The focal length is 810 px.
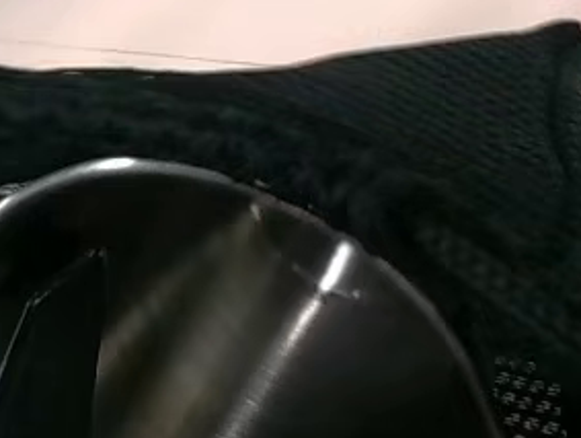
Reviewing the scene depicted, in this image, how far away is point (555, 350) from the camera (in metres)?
0.072

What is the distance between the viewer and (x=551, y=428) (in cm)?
7.9

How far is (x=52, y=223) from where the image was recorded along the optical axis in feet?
0.279

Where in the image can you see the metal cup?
(249, 399)

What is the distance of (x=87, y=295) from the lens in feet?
0.286

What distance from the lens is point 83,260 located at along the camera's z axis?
3.47 inches

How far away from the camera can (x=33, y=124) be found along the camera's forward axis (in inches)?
3.04

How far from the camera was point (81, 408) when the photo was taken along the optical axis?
0.087m

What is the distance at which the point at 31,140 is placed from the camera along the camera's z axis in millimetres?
78

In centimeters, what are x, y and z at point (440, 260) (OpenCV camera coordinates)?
(1.3, 0.4, 7.2)

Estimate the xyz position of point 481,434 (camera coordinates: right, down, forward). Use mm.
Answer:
(19, 22, 83)

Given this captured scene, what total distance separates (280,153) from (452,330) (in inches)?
0.91
